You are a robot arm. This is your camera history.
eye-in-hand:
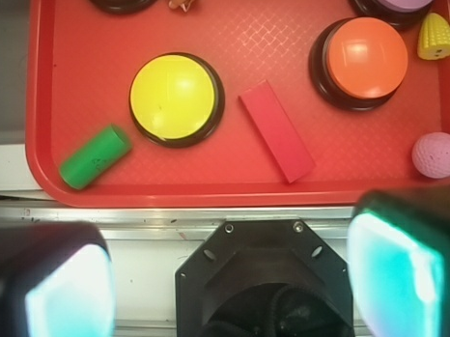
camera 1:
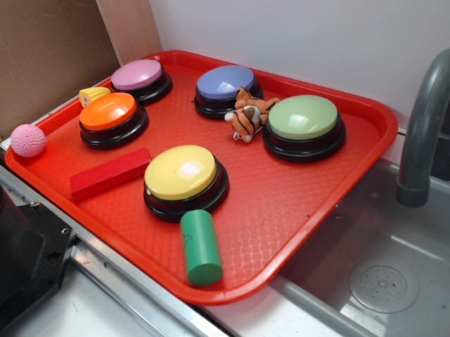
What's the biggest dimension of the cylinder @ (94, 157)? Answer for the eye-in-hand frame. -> 0.066 m
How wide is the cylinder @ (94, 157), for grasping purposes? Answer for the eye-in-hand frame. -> 0.030 m
